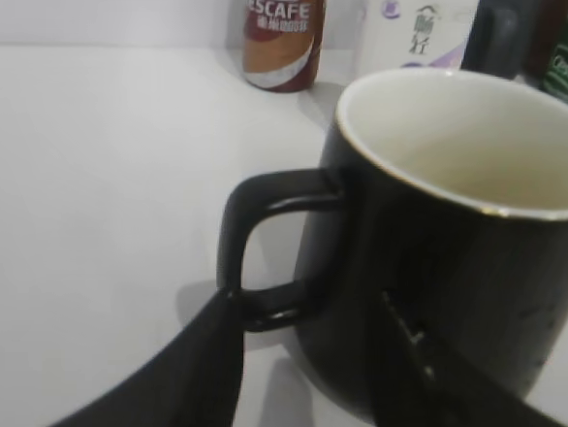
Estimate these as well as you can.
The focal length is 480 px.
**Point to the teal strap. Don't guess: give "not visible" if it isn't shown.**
not visible

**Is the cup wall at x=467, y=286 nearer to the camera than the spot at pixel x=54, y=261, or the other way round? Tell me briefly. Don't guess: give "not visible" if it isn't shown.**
The cup wall at x=467, y=286, by the look of it.

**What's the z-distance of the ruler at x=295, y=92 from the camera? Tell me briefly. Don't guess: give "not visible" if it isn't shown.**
not visible

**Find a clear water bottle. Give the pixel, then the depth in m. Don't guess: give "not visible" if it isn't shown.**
not visible

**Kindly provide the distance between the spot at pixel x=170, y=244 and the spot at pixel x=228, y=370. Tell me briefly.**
They're about 0.115 metres apart.

